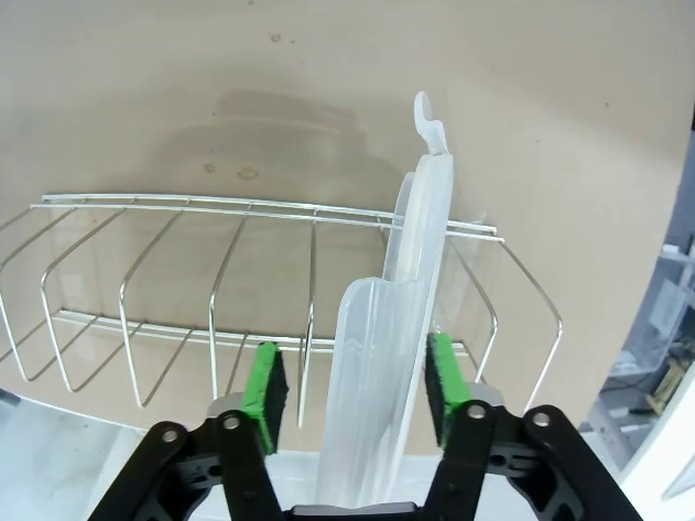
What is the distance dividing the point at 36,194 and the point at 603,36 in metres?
0.39

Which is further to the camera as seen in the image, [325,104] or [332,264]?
[332,264]

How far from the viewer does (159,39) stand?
0.605ft

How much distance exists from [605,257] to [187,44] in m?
0.31

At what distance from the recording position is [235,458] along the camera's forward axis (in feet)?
0.27

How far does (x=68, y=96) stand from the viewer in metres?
0.19

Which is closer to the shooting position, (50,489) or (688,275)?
(50,489)

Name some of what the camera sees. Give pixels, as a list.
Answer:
- lid (397, 325)

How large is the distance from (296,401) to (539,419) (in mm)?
217

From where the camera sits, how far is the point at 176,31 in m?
0.18

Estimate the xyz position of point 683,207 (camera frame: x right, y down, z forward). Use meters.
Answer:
(1.323, -0.218, 1.167)

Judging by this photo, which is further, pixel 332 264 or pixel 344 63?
pixel 332 264

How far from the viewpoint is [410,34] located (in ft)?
0.63

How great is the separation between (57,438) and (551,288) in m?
1.64

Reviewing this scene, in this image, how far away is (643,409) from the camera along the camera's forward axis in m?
1.51

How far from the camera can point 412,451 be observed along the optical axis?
317mm

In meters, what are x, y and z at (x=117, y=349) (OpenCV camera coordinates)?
(-0.170, 0.065, 0.258)

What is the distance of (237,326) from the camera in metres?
0.26
